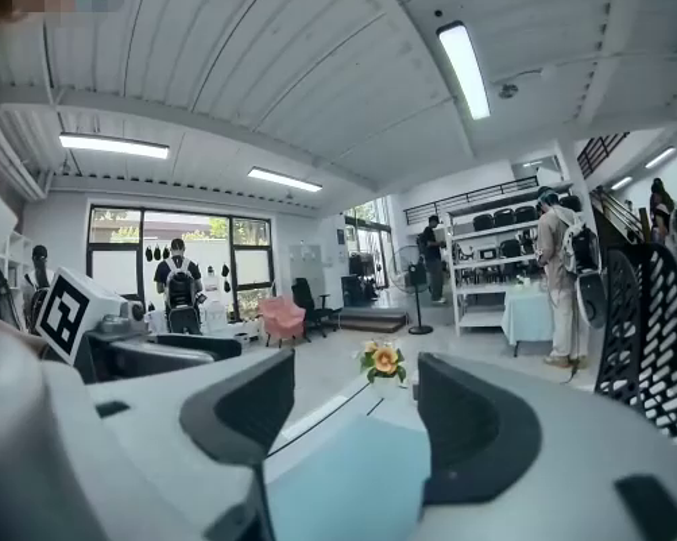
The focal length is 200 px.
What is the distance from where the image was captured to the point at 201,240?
3.503 m

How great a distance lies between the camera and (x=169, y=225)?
3.054 metres

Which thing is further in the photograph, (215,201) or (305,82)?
(215,201)

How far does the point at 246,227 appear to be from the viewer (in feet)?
13.728

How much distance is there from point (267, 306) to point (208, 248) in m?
1.647

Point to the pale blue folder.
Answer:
(339, 505)

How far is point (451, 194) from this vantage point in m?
5.997

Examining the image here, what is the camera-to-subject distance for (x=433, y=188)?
5.852 meters

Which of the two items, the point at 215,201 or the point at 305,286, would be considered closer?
the point at 215,201

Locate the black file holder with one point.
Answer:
[649,332]

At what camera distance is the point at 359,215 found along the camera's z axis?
18.458ft

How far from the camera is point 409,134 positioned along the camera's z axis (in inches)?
91.20

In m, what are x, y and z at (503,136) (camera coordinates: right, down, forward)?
(2.525, -2.036, 2.185)

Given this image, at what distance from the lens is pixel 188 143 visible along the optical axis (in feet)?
6.415

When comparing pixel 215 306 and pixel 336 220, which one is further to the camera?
pixel 336 220

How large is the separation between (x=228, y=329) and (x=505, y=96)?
190.07 inches

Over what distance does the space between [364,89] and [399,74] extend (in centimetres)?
37.3

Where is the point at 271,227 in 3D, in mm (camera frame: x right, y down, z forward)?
(-1519, -963, 4464)

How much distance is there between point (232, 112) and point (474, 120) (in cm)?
292.6
